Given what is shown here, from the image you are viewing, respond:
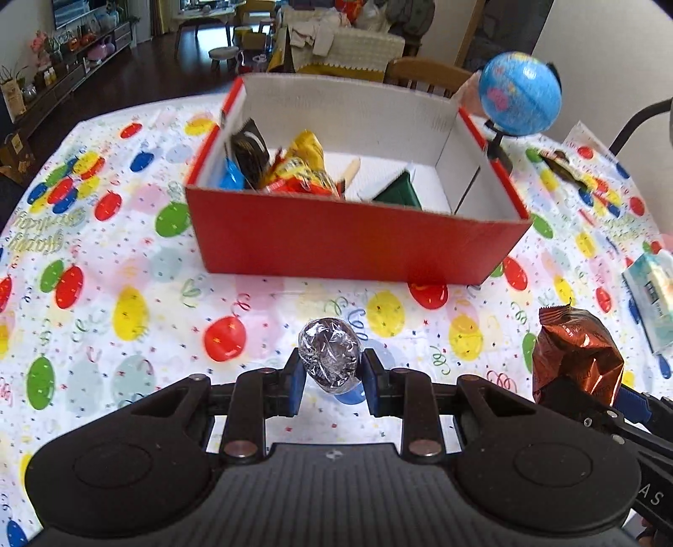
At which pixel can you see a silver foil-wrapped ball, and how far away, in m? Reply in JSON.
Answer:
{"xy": [329, 358], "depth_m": 0.134}

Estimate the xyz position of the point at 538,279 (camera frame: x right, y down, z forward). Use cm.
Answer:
(26.0, -0.2, 33.8)

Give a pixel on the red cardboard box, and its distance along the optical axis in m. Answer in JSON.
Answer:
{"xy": [348, 240], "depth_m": 0.238}

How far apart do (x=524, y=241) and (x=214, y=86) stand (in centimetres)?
246.3

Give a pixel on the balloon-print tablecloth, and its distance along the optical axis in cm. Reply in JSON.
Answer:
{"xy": [127, 261], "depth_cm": 27.0}

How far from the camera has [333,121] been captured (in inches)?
14.29

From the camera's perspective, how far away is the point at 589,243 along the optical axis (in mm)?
390

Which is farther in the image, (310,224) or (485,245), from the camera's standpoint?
(485,245)

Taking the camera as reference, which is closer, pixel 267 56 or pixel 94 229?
pixel 94 229

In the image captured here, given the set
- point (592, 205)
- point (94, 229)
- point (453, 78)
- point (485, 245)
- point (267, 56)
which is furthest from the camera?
point (267, 56)

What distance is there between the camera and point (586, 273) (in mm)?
363

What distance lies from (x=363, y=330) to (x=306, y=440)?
0.11m

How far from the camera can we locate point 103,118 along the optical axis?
0.41 meters

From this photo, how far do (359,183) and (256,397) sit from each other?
33.4 centimetres

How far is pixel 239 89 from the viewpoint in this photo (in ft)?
0.95

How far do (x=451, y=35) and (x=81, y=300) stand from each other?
2.32 meters

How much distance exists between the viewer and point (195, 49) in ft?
8.12

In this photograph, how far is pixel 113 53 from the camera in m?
2.16

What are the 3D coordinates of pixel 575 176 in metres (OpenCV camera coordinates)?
(0.486, -0.209, 0.468)

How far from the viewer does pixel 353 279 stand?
297mm
